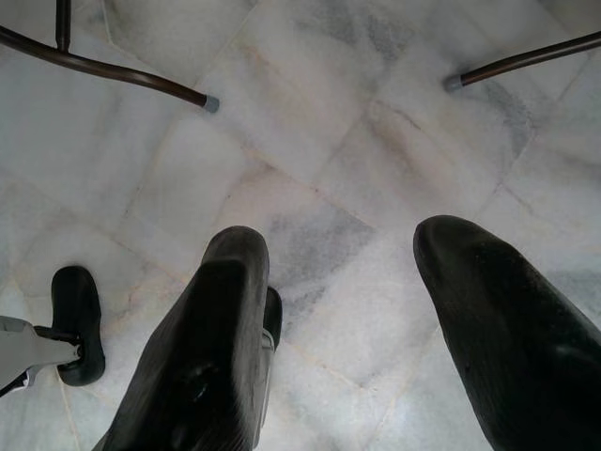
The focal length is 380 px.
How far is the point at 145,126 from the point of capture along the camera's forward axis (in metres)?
0.672

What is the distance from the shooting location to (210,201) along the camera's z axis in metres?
0.667

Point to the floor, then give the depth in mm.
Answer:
(329,123), 689 mm

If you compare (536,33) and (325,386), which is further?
(536,33)

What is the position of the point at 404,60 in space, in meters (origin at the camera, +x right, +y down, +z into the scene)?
(0.188, -0.291, 0.707)

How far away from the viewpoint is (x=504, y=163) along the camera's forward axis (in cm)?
69.9

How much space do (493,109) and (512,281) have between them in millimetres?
744

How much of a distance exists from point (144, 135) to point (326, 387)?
541mm

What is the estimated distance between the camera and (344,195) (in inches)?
26.71

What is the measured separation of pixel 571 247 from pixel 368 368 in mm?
428

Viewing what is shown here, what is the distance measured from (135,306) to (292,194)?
332 mm

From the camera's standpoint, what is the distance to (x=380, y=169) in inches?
27.01

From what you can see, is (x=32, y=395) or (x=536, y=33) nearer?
(x=32, y=395)

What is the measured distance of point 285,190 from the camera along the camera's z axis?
0.674 meters

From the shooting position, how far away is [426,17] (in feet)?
2.350

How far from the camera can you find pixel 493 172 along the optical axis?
697mm

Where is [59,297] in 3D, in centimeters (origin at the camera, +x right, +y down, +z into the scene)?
(-39.5, 13.0, 61.3)
